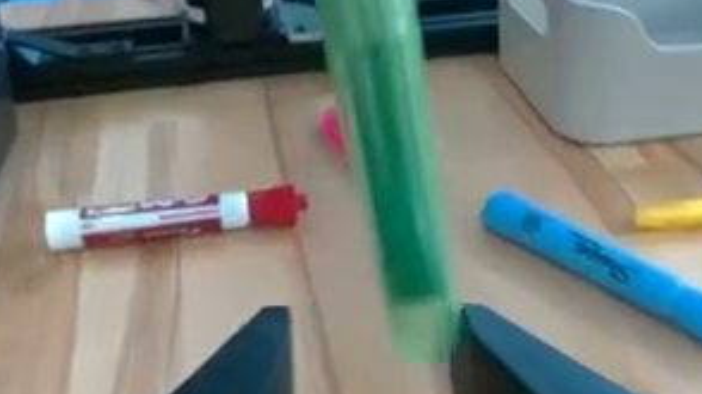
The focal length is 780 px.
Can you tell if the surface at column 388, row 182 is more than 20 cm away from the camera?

No.

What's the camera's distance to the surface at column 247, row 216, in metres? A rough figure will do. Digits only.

0.36

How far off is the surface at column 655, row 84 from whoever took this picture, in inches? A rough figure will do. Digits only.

16

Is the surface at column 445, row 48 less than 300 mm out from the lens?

No.

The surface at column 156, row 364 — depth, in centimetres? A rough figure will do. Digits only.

30

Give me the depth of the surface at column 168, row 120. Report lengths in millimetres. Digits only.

462

